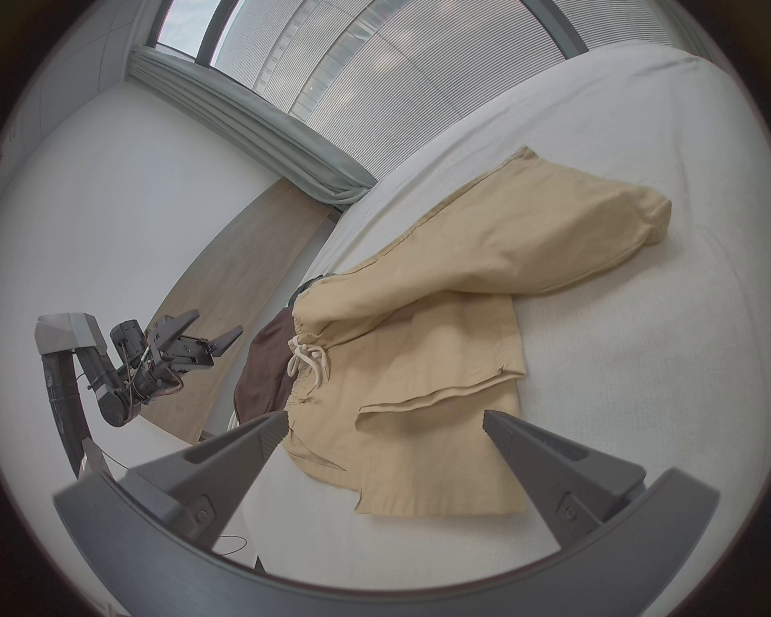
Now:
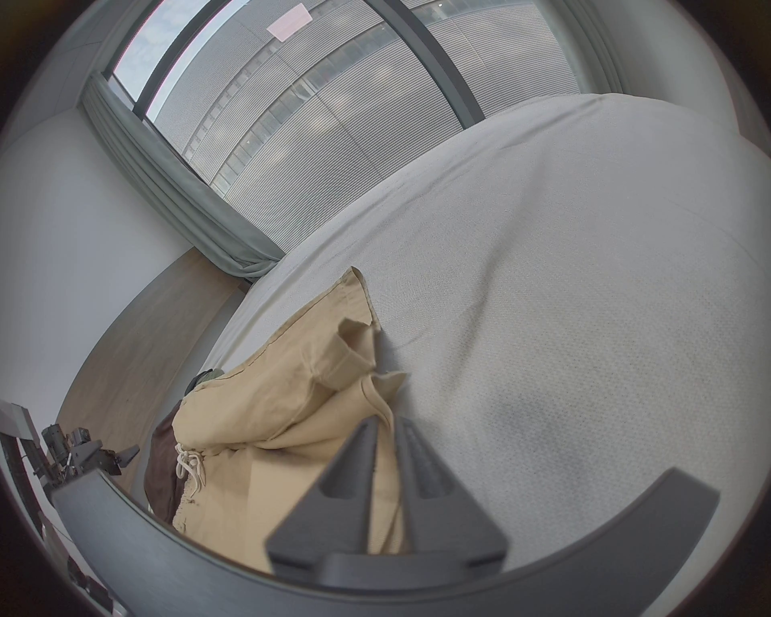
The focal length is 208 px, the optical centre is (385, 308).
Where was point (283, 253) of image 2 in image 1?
[376, 179]
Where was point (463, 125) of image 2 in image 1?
[564, 55]
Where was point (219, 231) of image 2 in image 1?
[309, 159]
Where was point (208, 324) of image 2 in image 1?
[302, 248]
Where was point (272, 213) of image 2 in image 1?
[363, 139]
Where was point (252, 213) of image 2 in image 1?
[342, 141]
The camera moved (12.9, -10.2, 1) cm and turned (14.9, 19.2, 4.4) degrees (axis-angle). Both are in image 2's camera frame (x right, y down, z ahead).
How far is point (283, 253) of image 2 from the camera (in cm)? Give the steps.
In image 1: (376, 179)
Lens distortion: too large to triangulate
Estimated depth ≈ 121.0 cm
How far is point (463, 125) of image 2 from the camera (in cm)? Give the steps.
In image 1: (564, 55)
Lens distortion: too large to triangulate
Estimated depth ≈ 81.4 cm
